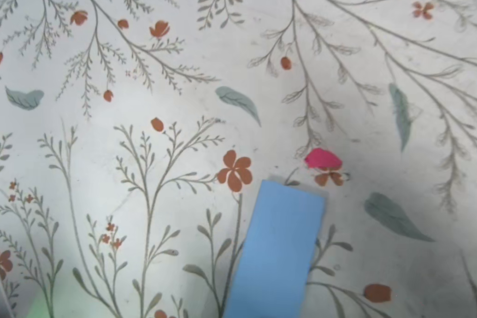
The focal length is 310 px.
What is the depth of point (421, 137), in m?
0.151
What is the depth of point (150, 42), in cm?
18.8
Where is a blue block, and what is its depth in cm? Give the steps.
Pixel: (267, 292)
Opposite edges: (241, 256), (307, 274)
Span in the image = √((307 − 241)² + (274 − 256)²) = 68 px
True span ≈ 2.8 cm
Depth = focal length × true span ÷ span in the image = 310 × 2.8 ÷ 68 = 12.8 cm
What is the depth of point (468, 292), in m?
0.129
